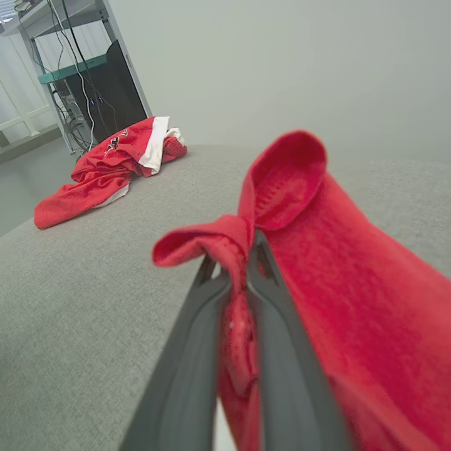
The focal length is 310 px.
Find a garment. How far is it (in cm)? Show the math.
Pixel: (147, 145)
Edge pixels: (34, 221), (173, 128)
Span in pixels = sqrt((173 - 34)^2 + (221 - 128)^2) = 167 px
Actual span ≈ 23.8 cm
Depth = focal length * actual span / span in pixels = 310 * 23.8 / 167 = 44.2 cm
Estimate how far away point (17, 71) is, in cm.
249.0
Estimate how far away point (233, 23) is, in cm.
68.3
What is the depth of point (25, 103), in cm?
259.6
